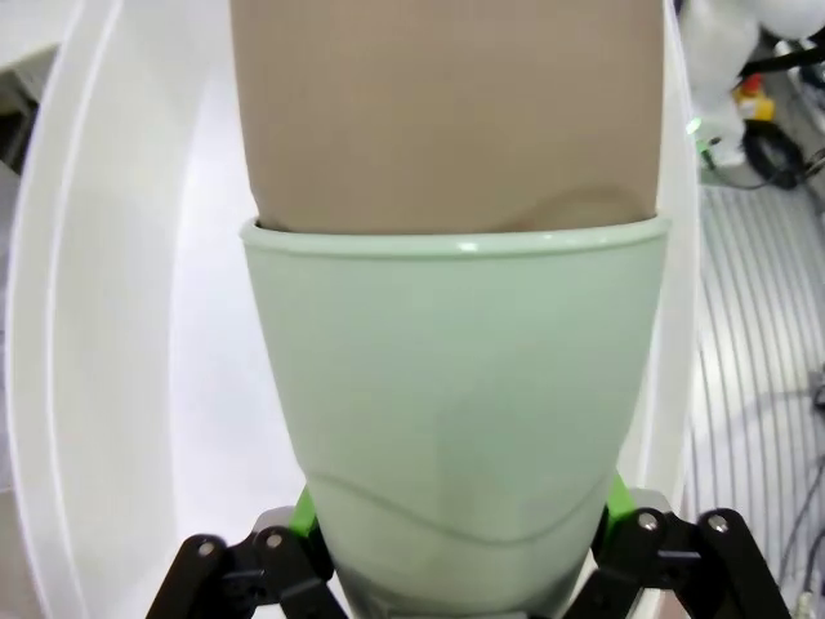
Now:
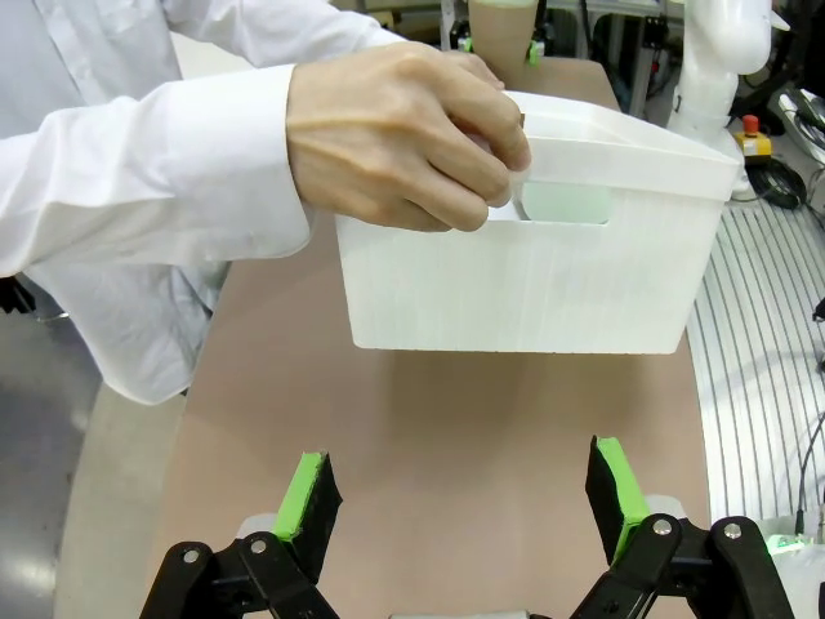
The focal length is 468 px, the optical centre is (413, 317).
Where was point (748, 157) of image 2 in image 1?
[745, 121]
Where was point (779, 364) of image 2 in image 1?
[771, 409]
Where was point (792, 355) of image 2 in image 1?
[785, 395]
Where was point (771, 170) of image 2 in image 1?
[768, 138]
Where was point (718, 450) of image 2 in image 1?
hidden
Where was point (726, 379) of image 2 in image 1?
[710, 437]
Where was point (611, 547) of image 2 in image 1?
on the gripper
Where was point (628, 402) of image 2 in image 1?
hidden
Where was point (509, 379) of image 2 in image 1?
hidden
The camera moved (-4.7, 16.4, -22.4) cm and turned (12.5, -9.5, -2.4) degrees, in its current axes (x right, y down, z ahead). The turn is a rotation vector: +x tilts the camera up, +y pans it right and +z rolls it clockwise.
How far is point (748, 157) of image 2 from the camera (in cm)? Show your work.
Match in image 1: (745, 121)
Lens distortion: too large to triangulate
Depth ~ 80.3 cm
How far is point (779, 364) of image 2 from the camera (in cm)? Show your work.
Match in image 1: (771, 409)
Lens distortion: too large to triangulate
Depth ~ 59.0 cm
